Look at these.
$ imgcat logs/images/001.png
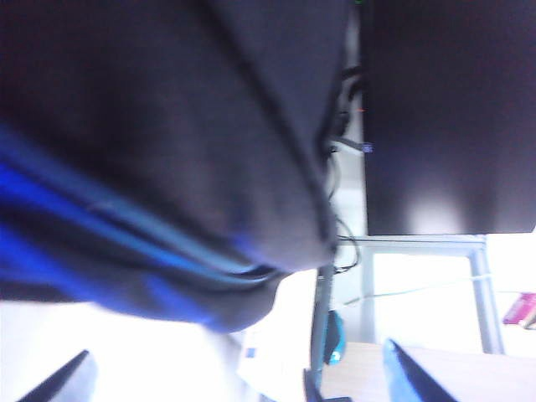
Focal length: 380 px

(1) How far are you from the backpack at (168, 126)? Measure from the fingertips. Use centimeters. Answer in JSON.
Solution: {"estimate_cm": 5.7}
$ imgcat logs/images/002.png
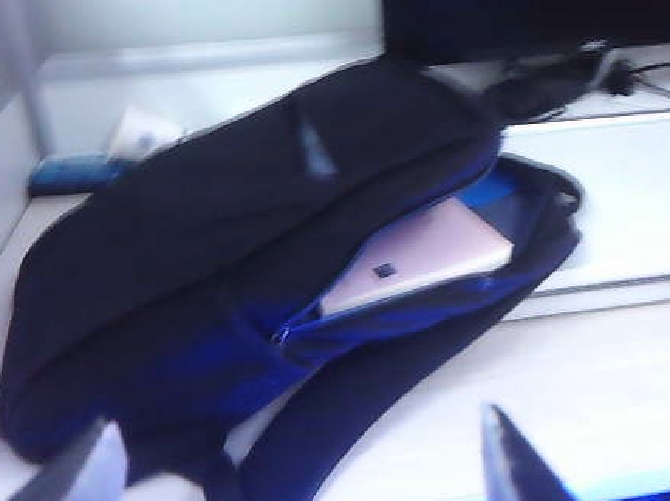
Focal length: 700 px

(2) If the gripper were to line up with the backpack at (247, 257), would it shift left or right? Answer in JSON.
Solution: {"estimate": "left"}
